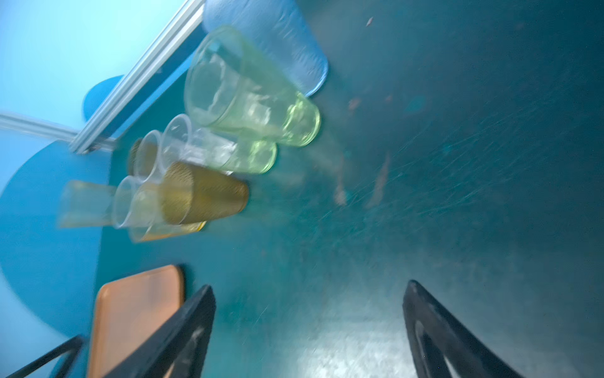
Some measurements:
Prompt: How far left or right should I steer the arm to line up with the tall amber tumbler?
A. right: 11.8cm
B. left: 11.8cm
Response: B

Prompt: Would the hand remain short of the tall amber tumbler following a 9cm forward move along its axis?
A. No
B. Yes
Response: B

